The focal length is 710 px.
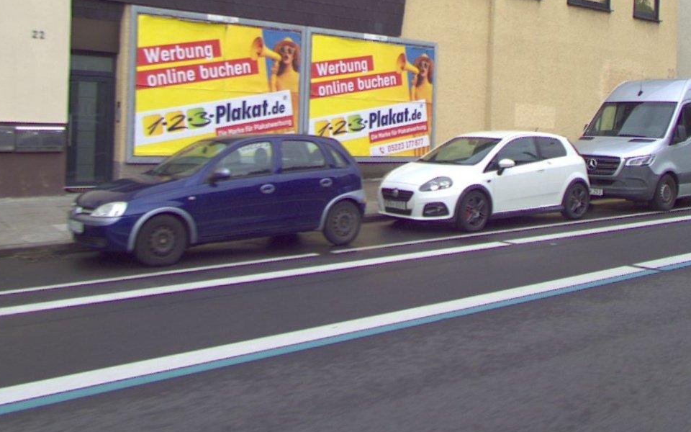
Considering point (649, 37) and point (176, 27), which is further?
point (649, 37)

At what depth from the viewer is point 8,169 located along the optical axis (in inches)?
462

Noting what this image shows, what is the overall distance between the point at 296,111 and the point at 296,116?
0.09 metres

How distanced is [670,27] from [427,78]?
10.4m

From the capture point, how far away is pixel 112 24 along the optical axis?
12954 millimetres

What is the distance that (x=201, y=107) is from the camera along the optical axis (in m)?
13.8

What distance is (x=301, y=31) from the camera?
14.9 metres

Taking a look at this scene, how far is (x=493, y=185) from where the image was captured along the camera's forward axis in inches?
427

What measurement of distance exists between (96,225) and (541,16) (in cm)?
1471

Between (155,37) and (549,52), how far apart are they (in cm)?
1114

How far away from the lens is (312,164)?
942 centimetres

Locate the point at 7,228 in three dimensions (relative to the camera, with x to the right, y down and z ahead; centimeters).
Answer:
(-440, 15, 935)

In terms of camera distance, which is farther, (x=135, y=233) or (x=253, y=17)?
(x=253, y=17)

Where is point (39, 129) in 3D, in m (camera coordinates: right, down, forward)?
(-5.12, -1.39, 11.83)

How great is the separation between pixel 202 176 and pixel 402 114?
30.5ft

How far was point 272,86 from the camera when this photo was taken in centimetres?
1470

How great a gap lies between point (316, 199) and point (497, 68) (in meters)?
10.7

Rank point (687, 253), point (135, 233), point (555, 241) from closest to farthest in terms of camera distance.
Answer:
point (135, 233) → point (687, 253) → point (555, 241)

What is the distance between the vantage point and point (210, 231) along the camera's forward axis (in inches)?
324

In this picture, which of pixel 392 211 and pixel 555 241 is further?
pixel 392 211

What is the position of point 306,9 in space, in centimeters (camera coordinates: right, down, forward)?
(-84, -424, 1486)

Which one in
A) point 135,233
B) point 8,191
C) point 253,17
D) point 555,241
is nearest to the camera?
point 135,233

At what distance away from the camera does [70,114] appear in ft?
41.9
